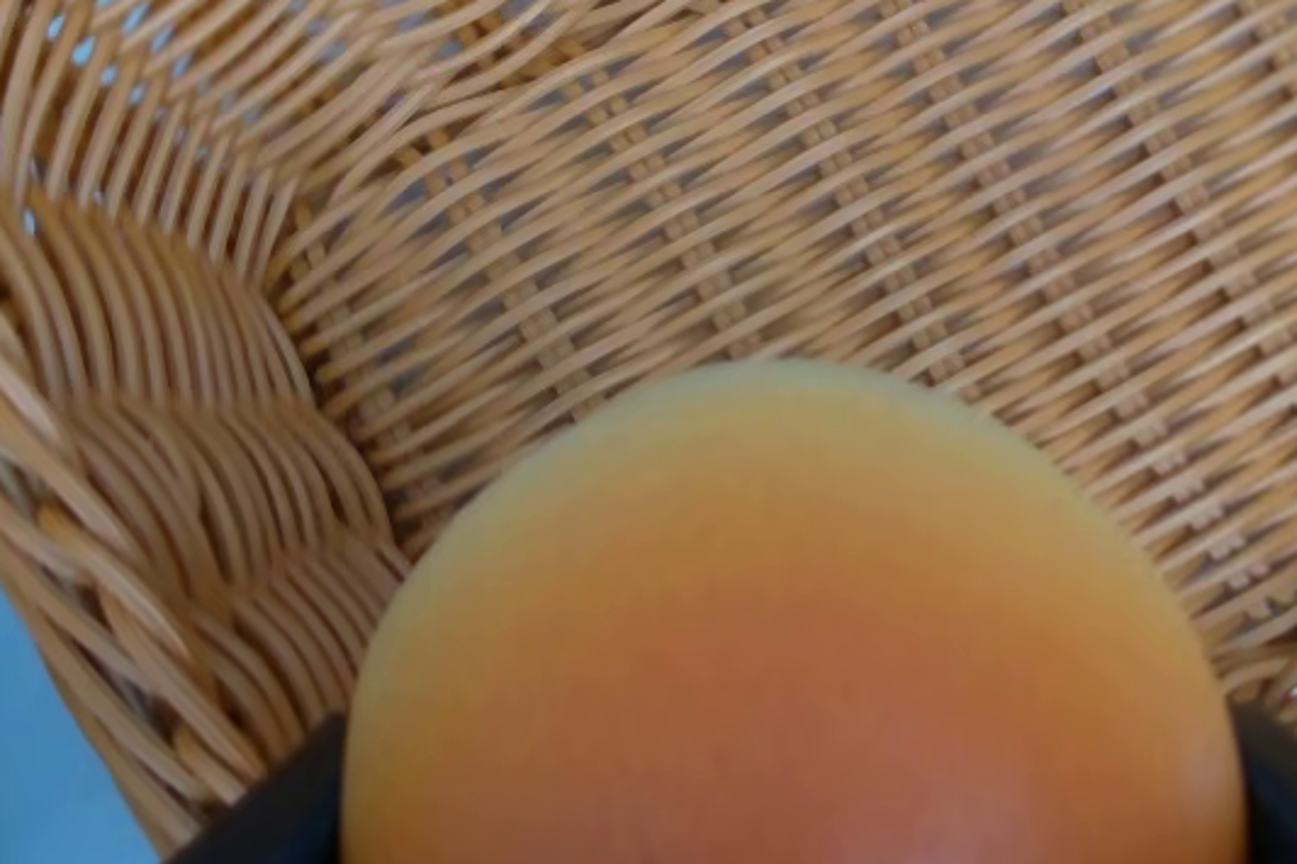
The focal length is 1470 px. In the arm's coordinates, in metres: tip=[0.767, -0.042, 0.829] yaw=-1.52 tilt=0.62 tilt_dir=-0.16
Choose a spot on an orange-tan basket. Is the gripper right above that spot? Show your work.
Orange-tan basket: at (397, 132)
Where the gripper would land: (787, 753)
Error right in the image ≈ -0.041 m
Error up in the image ≈ 0.083 m
Image right, in the arm's axes = (cos(yaw), sin(yaw)) = (cos(-1.52), sin(-1.52)) = (0.051, -0.999)
Image up, in the arm's axes = (-sin(yaw), cos(yaw)) = (0.999, 0.051)
Move = error right * image right + error up * image up = -0.041 * (0.051, -0.999) + 0.083 * (0.999, 0.051) = (0.081, 0.045) m
New position = tip + move = (0.767, -0.042) + (0.081, 0.045) = (0.848, 0.003) m
Distance to move = sqrt(0.081^2 + 0.045^2) = 0.093 m
Lined up (within 0.02 m)? 0.093 >= 0.02, so no
